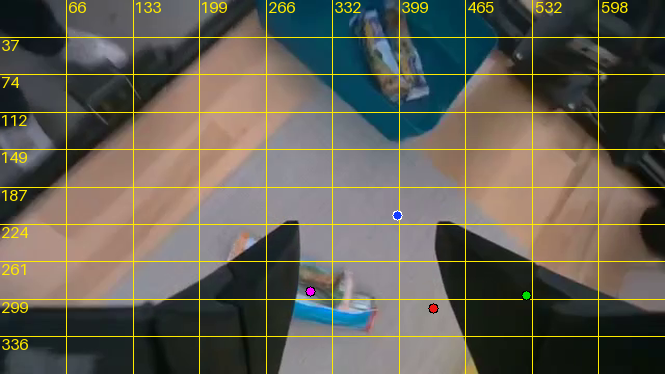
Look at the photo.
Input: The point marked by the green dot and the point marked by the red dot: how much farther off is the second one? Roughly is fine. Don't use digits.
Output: Thirty-three centimetres.
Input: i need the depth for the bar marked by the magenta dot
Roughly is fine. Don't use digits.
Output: Thirty-four centimetres.
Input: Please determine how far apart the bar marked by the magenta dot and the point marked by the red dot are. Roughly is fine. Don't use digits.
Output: Sixteen centimetres.
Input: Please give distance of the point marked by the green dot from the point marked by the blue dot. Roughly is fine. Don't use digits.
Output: Thirty-four centimetres.
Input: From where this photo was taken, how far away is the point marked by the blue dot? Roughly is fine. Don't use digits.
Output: Forty-one centimetres.
